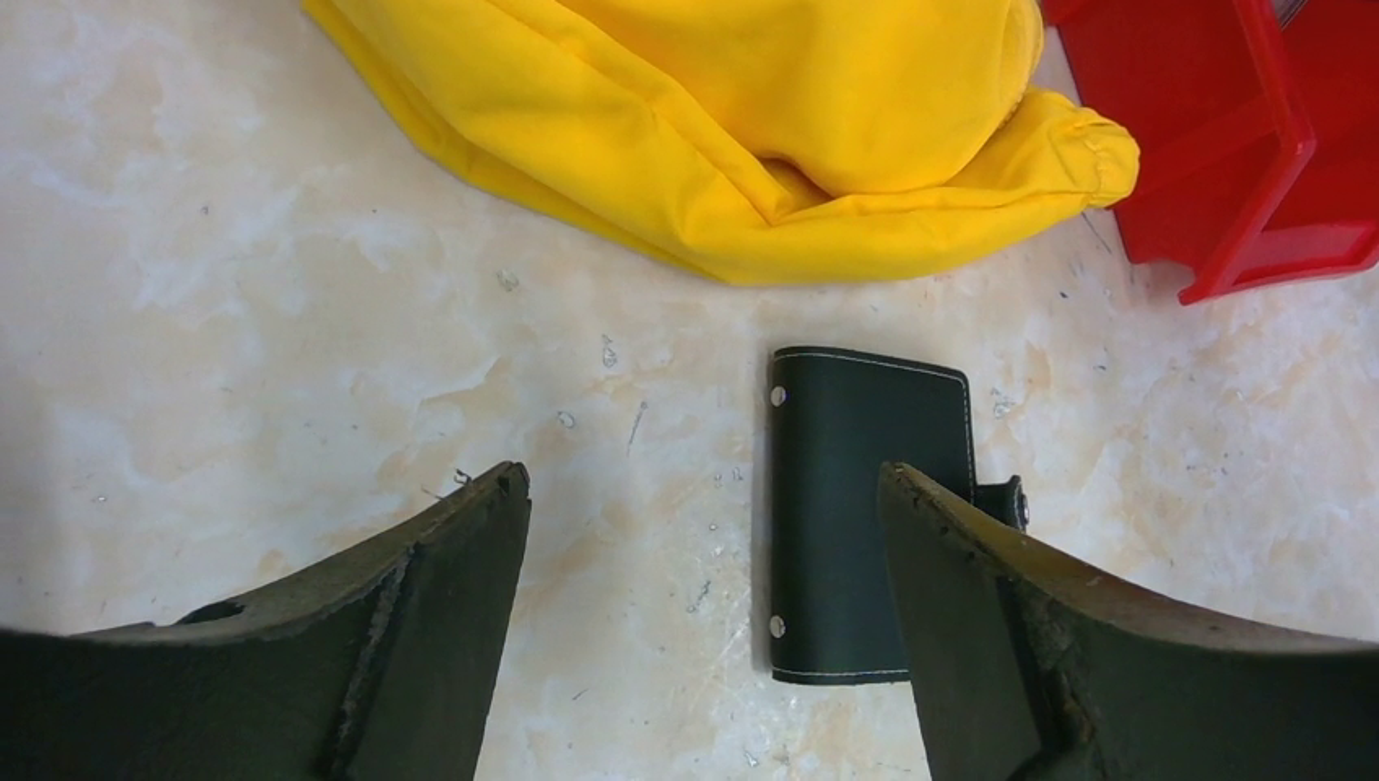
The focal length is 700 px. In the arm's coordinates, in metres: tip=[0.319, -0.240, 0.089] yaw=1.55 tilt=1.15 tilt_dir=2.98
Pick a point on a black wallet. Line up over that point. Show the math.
Black wallet: pixel (869, 410)
Spot straight below the gripper: (629, 510)
Gap right in the image ≈ 0.076 m
Gap up in the image ≈ 0.035 m
Image right, in the arm's axes = (cos(yaw), sin(yaw)) = (cos(1.55), sin(1.55)) = (0.021, 1.000)
Image up, in the arm's axes = (-sin(yaw), cos(yaw)) = (-1.000, 0.021)
Move = gap right × image right + gap up × image up = 0.076 × (0.021, 1.000) + 0.035 × (-1.000, 0.021) = (-0.033, 0.077) m
New position = tip + move = (0.319, -0.240) + (-0.033, 0.077) = (0.286, -0.163) m
Distance to move = √((-0.033)² + 0.077²) = 0.084 m
Lined up before the move (within 0.02 m)? 0.084 ≥ 0.02, so no
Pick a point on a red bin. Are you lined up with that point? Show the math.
Red bin: pixel (1243, 96)
Spot straight below the gripper: (629, 510)
Gap right in the image ≈ 0.198 m
Gap up in the image ≈ 0.144 m
Image right, in the arm's axes = (cos(yaw), sin(yaw)) = (cos(1.55), sin(1.55)) = (0.021, 1.000)
Image up, in the arm's axes = (-sin(yaw), cos(yaw)) = (-1.000, 0.021)
Move = gap right × image right + gap up × image up = 0.198 × (0.021, 1.000) + 0.144 × (-1.000, 0.021) = (-0.140, 0.201) m
New position = tip + move = (0.319, -0.240) + (-0.140, 0.201) = (0.179, -0.039) m
Distance to move = √((-0.140)² + 0.201²) = 0.245 m
Lined up (within 0.02 m)? 0.245 ≥ 0.02, so no
